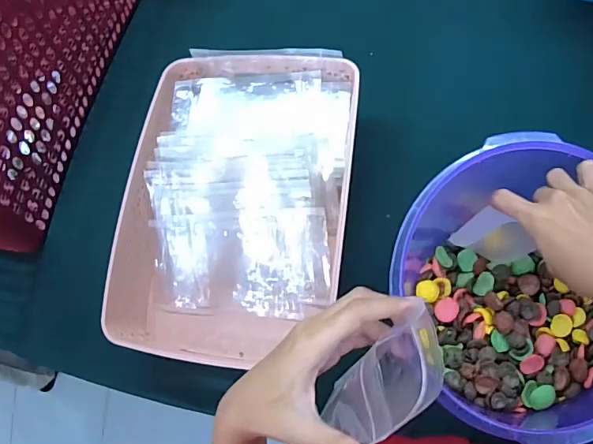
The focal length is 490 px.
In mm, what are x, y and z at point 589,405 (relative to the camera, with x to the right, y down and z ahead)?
(225, 149, 311)

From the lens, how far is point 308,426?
0.812 ft

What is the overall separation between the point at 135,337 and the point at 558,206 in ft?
1.340

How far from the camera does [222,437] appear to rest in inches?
11.20

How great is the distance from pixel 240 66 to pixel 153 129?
0.400 feet

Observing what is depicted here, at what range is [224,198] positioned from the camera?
48.1 cm

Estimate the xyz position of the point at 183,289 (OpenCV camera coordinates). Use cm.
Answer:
(-12.2, 7.1, 50.4)

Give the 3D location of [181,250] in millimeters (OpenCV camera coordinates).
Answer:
(-120, 29, 496)

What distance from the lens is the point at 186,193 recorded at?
489 mm

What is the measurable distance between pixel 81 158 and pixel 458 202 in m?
0.476

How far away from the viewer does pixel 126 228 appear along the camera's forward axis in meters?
0.482

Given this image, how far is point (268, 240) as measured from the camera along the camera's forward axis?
0.481 m

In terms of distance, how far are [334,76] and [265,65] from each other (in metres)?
0.080

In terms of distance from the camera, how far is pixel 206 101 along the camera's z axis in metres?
0.522

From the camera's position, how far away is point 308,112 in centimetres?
49.6

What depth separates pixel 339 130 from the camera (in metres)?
0.474
